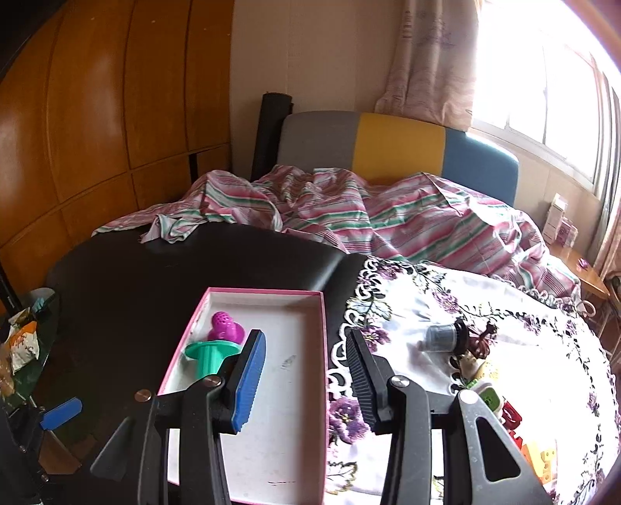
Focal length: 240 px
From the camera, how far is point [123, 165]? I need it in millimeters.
753mm

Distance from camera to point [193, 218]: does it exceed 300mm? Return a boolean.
true

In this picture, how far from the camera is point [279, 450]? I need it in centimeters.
20.0cm

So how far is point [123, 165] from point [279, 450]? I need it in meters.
1.162m

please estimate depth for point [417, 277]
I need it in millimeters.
461mm

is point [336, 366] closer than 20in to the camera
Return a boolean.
true

